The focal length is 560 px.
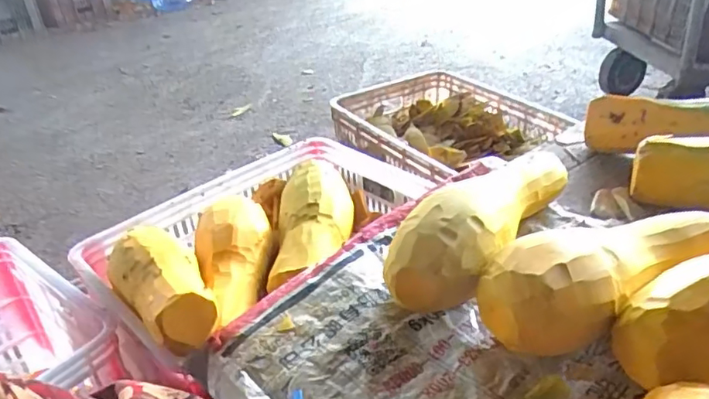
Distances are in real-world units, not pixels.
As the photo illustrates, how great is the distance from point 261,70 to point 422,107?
882 millimetres

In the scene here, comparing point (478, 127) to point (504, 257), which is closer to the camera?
point (504, 257)

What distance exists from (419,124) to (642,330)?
75.8cm

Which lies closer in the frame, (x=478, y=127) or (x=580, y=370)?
(x=580, y=370)

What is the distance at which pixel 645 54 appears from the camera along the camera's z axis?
1721mm

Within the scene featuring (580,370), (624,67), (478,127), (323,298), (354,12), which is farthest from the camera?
(354,12)

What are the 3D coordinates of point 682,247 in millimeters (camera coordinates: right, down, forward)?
(352, 52, 600)

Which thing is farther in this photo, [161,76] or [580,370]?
[161,76]

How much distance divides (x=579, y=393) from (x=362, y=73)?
5.005 feet

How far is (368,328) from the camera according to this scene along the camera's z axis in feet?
1.927

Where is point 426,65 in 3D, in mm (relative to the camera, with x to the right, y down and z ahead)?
(255, -478, 1990)

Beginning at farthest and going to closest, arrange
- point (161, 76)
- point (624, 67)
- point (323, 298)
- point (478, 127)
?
point (161, 76), point (624, 67), point (478, 127), point (323, 298)

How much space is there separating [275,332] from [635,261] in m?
0.387

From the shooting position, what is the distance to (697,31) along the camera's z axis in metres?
1.472

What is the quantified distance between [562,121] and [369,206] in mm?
444

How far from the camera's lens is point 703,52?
1.532 metres

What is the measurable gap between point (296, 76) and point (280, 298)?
1419 mm

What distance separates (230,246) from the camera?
786 millimetres

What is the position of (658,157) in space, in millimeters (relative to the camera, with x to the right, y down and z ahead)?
(407, -56, 749)

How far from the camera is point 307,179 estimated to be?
2.980 ft

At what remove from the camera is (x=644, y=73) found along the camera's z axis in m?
1.808

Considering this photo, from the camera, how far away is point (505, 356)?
0.552 metres

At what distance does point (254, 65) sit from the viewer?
6.363 ft
